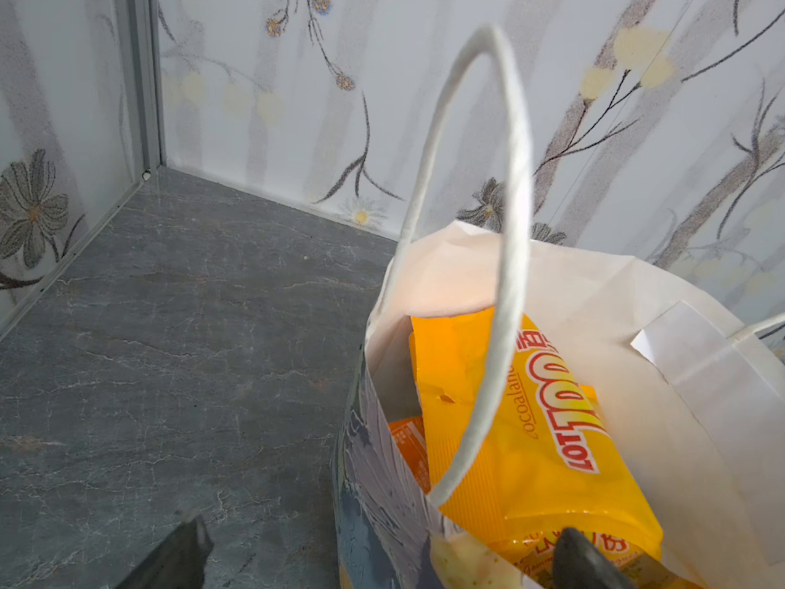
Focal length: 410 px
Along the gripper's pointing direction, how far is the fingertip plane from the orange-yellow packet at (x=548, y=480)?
Roughly 5.0 centimetres.
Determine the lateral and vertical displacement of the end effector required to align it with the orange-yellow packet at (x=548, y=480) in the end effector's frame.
6.6 centimetres right, then 3.6 centimetres down.
